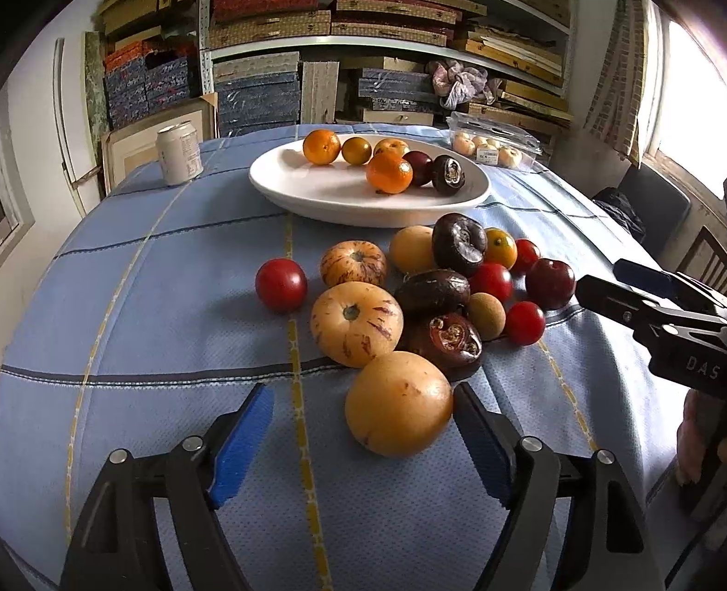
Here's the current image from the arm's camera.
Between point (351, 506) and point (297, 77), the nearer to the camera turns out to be point (351, 506).
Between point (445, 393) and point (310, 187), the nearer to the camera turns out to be point (445, 393).
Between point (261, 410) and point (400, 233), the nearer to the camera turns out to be point (261, 410).
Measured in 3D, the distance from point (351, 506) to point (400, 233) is 16.5 centimetres.
